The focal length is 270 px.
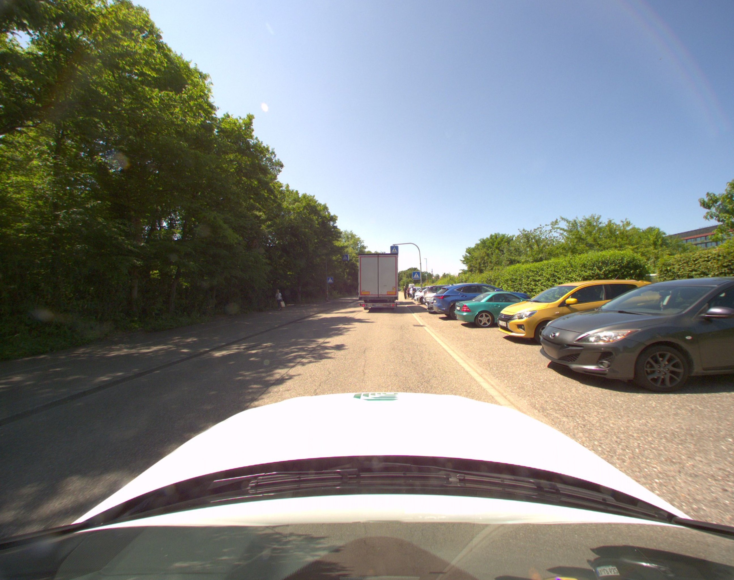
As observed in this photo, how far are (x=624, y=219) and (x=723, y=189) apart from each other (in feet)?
28.6

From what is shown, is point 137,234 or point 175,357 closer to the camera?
point 175,357

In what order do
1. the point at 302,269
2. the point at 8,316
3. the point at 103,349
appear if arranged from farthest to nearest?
the point at 302,269 → the point at 8,316 → the point at 103,349

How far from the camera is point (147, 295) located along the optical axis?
1220 cm

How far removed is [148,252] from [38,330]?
385 cm

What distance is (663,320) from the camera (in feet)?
12.4

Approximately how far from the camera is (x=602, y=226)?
57.6 feet

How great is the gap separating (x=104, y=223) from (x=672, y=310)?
51.7 feet

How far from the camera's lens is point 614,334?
12.6ft

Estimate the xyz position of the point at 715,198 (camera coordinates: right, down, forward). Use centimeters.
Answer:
(925, -239, 740)

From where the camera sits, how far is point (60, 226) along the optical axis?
8698mm

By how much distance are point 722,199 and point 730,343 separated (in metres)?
7.06

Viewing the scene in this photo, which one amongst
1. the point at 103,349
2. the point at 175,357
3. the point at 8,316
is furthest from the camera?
the point at 8,316

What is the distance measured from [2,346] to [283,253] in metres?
18.6

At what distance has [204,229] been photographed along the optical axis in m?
13.8

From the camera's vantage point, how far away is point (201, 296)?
1445 centimetres

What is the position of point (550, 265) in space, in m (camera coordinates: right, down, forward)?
(9.06, -1.16, 13.92)

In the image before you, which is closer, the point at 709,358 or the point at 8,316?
the point at 709,358

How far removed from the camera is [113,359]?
6.45 metres

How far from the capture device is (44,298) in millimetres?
8947

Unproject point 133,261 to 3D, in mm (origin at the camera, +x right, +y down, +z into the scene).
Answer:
(-8464, -946, 9756)

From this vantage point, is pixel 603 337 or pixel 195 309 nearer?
pixel 603 337

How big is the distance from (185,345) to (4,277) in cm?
533
